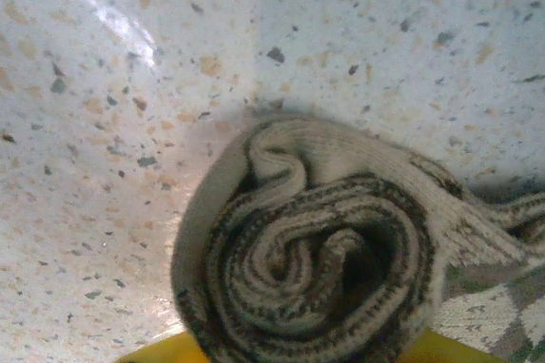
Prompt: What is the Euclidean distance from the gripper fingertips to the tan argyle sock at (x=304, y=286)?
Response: My estimate: 2.6 cm.

